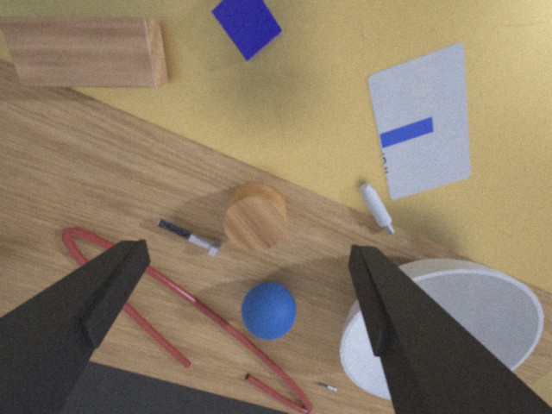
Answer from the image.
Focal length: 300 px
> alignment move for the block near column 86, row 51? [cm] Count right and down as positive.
-8.8, -5.7
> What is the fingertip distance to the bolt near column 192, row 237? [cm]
12.8
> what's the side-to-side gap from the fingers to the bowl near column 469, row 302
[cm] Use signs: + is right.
16.5
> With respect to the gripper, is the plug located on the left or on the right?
right
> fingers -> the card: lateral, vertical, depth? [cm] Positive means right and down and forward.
9.8, -1.8, 11.2
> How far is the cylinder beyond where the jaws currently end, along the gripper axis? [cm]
8.5
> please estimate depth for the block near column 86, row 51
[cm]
15.1
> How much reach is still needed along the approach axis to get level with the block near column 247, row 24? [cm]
9.8
